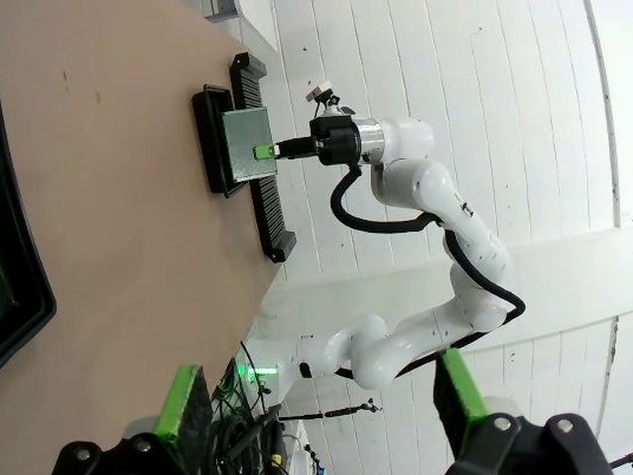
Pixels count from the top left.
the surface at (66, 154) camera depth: 0.3m
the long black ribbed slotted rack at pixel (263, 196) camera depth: 1.0m
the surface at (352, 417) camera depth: 2.5m
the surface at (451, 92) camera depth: 2.0m
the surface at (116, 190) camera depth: 0.4m
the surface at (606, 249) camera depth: 2.0m
